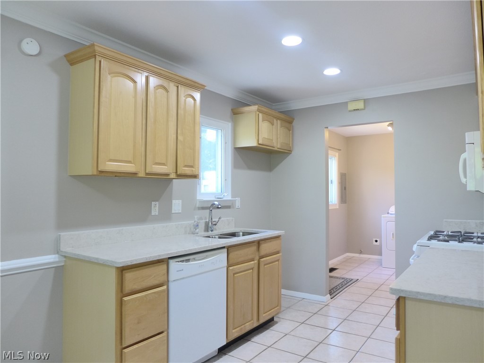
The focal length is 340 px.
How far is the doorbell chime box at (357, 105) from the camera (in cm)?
385.4
